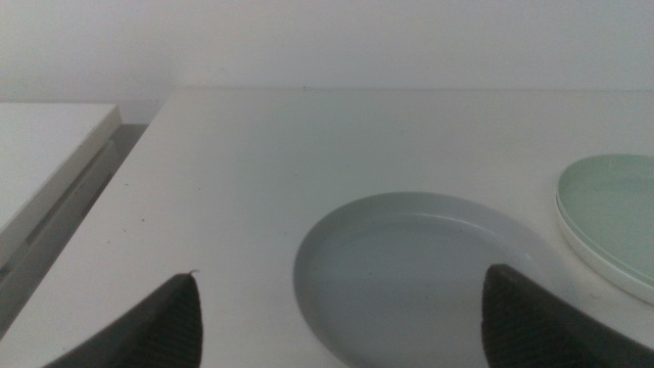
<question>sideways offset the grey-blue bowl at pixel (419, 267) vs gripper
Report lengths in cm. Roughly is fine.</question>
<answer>Looks like 6 cm right.</answer>
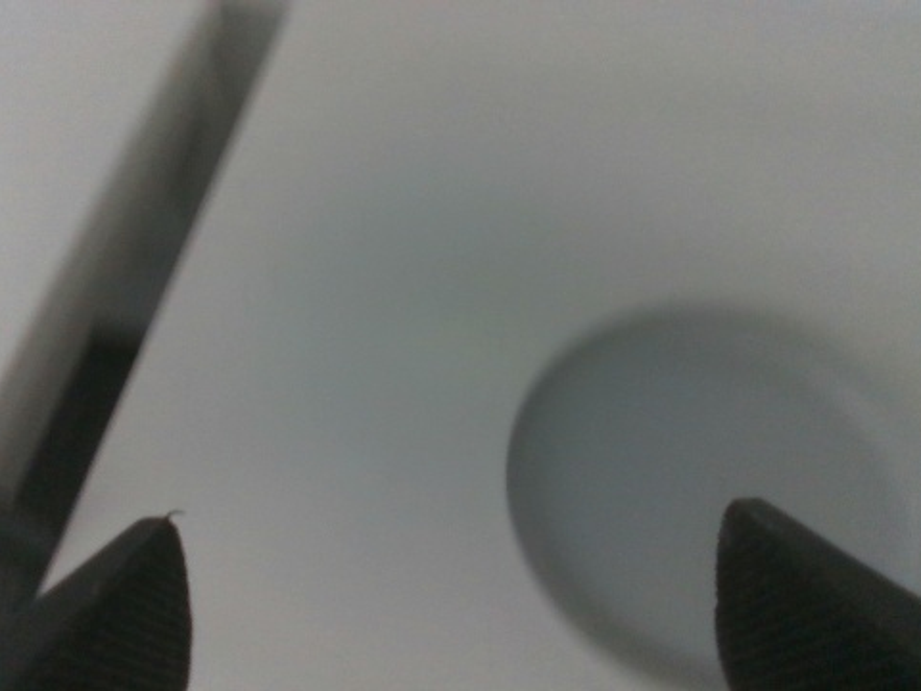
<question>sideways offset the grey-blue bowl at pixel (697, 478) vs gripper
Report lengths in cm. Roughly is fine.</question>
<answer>Looks like 11 cm right.</answer>
